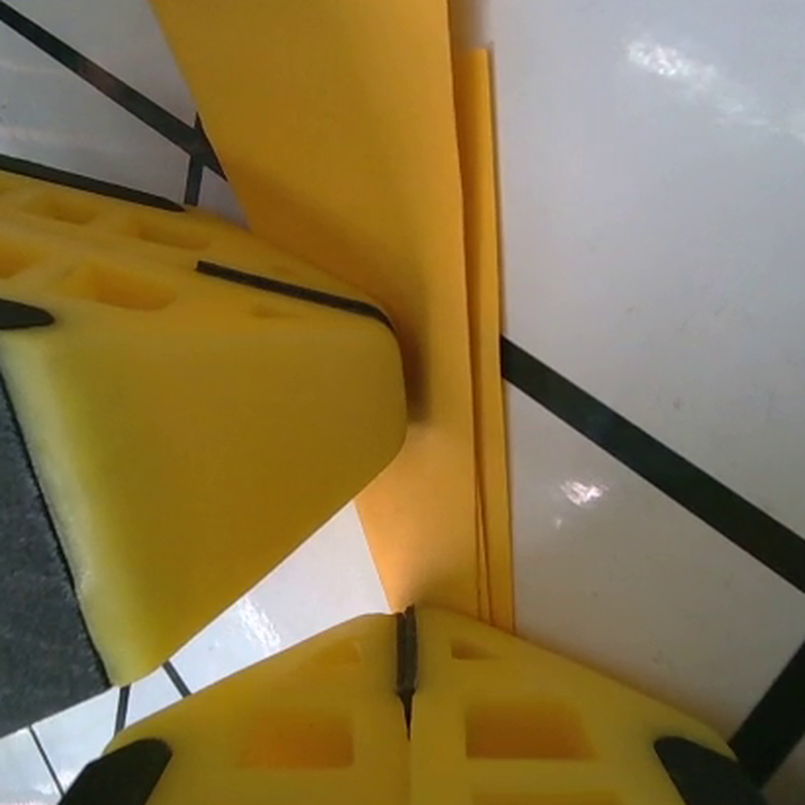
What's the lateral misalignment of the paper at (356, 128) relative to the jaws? 6mm to the left
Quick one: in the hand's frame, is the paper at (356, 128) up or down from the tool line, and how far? 58mm up
